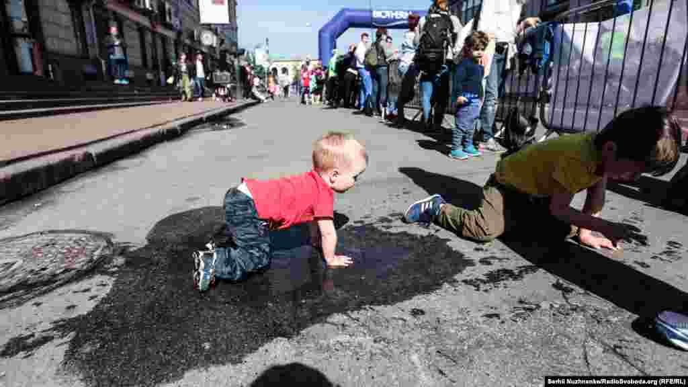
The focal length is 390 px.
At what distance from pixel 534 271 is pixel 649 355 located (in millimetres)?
691

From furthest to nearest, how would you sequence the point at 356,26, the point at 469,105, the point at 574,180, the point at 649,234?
the point at 356,26
the point at 469,105
the point at 649,234
the point at 574,180

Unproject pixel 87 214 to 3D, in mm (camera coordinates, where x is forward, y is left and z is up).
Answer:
(3002, 1969, -163)

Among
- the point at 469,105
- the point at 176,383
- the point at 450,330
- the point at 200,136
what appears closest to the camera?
the point at 176,383

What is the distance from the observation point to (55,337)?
5.07 feet

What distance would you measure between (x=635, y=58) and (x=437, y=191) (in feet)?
10.6

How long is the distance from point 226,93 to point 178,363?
22.1 metres

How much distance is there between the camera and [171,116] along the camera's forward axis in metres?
9.48

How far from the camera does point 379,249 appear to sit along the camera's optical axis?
2367mm

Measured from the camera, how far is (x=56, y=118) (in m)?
8.05

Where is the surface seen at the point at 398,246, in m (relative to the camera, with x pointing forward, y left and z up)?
(2.41, -0.33, -0.33)

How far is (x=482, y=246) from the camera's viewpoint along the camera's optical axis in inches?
95.0

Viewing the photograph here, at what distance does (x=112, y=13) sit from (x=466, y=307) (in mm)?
22848

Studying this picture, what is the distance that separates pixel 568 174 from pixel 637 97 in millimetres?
3571

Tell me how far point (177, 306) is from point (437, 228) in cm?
172

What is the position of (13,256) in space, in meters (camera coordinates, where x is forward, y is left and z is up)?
(2.20, 1.86, -0.36)

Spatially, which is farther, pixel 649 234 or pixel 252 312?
pixel 649 234

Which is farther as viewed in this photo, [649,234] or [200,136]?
[200,136]

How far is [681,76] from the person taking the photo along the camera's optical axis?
14.0ft

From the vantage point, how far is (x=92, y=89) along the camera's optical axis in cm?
1307

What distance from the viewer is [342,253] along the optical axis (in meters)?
2.32

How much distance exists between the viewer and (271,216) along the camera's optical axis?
2.10 meters

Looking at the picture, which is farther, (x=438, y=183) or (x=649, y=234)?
(x=438, y=183)
